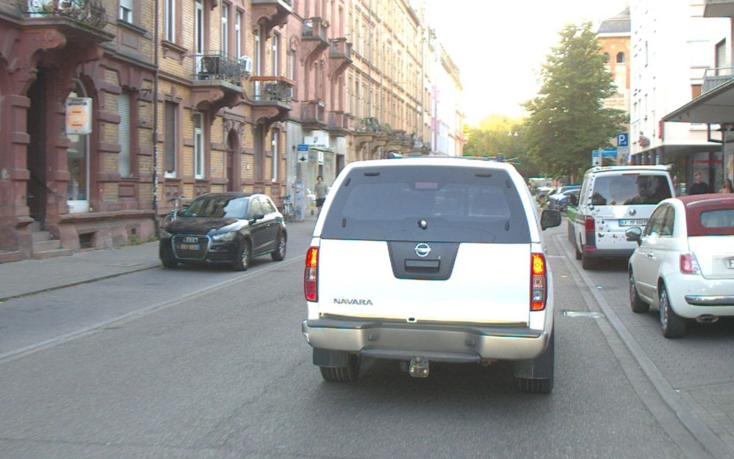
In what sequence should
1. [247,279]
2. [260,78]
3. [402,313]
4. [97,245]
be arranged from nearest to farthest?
[402,313]
[247,279]
[97,245]
[260,78]

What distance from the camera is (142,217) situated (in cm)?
2484

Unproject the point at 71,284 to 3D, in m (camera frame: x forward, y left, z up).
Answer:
(14.90, 4.67, -0.83)

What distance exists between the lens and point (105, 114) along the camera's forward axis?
72.9ft

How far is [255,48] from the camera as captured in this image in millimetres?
35395

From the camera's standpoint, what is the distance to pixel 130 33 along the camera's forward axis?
78.6 feet

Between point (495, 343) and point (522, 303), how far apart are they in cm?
31

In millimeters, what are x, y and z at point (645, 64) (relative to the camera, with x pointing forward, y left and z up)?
(53071, -15346, 8692)

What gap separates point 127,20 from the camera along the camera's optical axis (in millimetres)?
23581

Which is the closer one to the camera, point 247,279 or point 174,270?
point 247,279

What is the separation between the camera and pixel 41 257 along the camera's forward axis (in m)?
18.9

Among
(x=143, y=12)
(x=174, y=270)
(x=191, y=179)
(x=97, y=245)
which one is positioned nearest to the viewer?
(x=174, y=270)

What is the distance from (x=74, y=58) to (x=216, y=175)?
11.1 metres

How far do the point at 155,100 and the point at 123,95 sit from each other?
58.1 inches

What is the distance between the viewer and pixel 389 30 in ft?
230

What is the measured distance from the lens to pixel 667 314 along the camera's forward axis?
10590 mm

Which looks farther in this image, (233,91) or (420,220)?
(233,91)

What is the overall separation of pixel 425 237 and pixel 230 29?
89.2 feet

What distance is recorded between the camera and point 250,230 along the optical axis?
18.3 m

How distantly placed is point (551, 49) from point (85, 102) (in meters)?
51.8

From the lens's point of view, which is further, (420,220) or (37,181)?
(37,181)

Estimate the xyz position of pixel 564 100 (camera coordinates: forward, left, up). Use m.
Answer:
(65.63, -13.52, 8.43)

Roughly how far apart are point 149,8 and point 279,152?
14.4m
